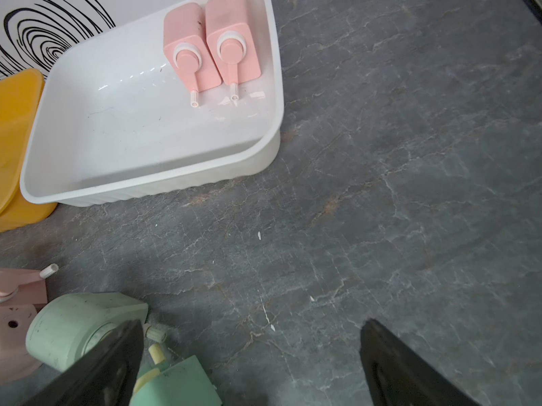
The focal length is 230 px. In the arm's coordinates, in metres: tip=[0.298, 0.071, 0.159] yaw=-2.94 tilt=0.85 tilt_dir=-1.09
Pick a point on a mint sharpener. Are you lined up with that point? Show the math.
Mint sharpener: pixel (73, 330)
Where the gripper would land, going straight down: (295, 307)
Offset right in the picture ≈ -0.178 m
Offset up in the picture ≈ -0.017 m
Picture right, in the arm's axes = (cos(yaw), sin(yaw)) = (cos(-2.94), sin(-2.94)) = (-0.980, -0.200)
Picture up, in the arm's axes = (-sin(yaw), cos(yaw)) = (0.200, -0.980)
Move = offset right × picture right + offset up × picture up = -0.178 × (-0.980, -0.200) + (-0.017) × (0.200, -0.980) = (0.171, 0.052) m
Goal = tip + move = (0.298, 0.071) + (0.171, 0.052) = (0.469, 0.123) m
Distance to move = √(0.171² + 0.052²) = 0.179 m
Lined up (within 0.02 m)? 0.179 ≥ 0.02, so no
